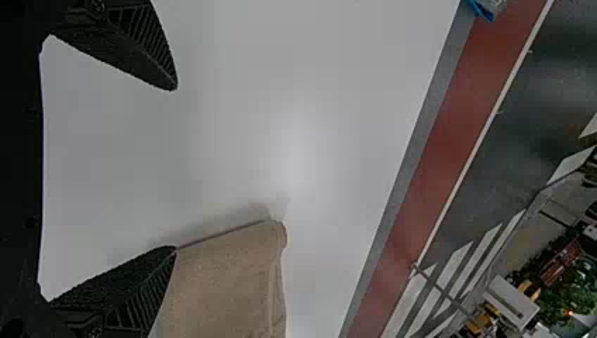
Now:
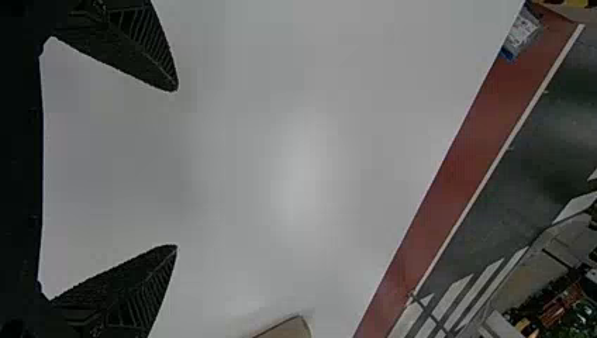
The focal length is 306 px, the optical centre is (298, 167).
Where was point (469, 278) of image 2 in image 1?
[470, 245]
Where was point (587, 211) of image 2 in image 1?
[580, 170]
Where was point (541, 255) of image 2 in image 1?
[538, 217]
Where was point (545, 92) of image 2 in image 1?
[529, 52]
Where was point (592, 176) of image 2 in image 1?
[582, 134]
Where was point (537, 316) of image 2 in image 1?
[538, 276]
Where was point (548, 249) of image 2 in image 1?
[545, 211]
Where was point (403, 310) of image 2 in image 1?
[407, 282]
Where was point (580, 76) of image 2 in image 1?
[563, 33]
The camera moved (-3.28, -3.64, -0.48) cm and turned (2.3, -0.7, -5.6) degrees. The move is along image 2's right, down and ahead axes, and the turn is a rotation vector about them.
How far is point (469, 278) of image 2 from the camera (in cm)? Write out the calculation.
Same point in image 1: (470, 245)
Lens distortion: small
Corrected for the turn = (470, 245) rotated by (-2.3, 0.7, 5.6) degrees = (468, 276)
Shift in y = 276 − 278 = -2 px, too small to triangulate
Depth ≈ 430.4 cm
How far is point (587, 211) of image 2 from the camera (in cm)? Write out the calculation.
Same point in image 1: (580, 170)
Lens distortion: small
Corrected for the turn = (580, 170) rotated by (-2.3, 0.7, 5.6) degrees = (586, 210)
Shift in x = 586 − 587 = -1 px, too small to triangulate
Depth ≈ 630.0 cm
